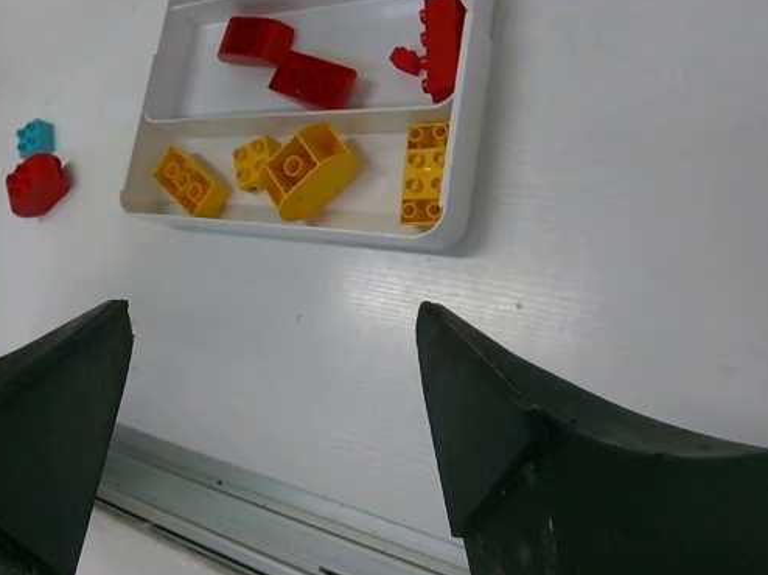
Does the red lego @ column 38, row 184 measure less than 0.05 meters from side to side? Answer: No
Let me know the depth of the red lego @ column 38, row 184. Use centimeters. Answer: 56 centimeters
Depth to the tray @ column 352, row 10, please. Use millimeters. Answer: 441 millimeters
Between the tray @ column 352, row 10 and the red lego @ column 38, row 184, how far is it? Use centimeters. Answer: 33 centimeters
